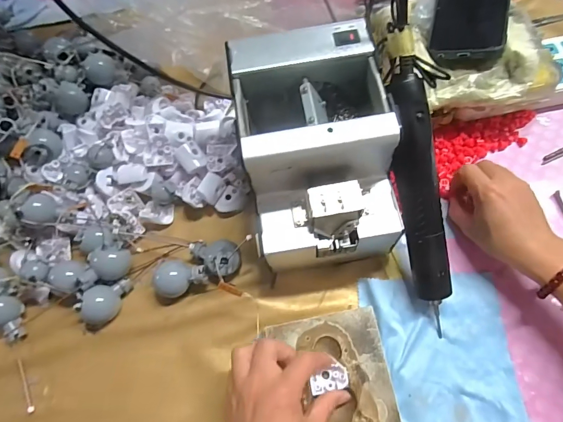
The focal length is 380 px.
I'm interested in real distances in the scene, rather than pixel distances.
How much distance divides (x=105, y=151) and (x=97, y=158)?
0.039 feet

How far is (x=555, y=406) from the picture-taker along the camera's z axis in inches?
13.08

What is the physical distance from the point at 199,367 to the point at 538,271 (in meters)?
0.319

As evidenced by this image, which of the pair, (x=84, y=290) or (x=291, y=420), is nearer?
(x=291, y=420)

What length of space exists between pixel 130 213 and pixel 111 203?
0.022 meters

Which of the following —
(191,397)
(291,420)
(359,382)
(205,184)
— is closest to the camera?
(291,420)

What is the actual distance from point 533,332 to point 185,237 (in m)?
0.364

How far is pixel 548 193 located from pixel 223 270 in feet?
1.227

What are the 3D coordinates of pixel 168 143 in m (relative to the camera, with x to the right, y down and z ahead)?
(-0.124, -0.074, 0.425)

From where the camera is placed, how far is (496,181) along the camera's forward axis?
352 mm

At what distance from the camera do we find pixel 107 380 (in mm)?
381

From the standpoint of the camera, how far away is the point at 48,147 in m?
0.431

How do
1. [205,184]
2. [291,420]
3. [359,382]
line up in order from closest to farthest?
[291,420] → [359,382] → [205,184]

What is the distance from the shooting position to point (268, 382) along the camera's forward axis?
0.965ft

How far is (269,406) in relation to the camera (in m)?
0.281

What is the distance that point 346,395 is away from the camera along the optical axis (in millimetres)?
326

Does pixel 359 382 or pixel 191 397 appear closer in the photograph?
pixel 359 382

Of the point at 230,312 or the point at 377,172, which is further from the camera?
the point at 230,312

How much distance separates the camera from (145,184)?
0.423m

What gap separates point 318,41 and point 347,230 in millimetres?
165

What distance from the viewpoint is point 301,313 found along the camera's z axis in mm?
378

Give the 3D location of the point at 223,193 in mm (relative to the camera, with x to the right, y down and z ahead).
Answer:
(-65, -20, 431)

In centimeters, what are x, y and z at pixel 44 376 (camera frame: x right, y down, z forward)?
(-23.2, 16.2, 38.6)
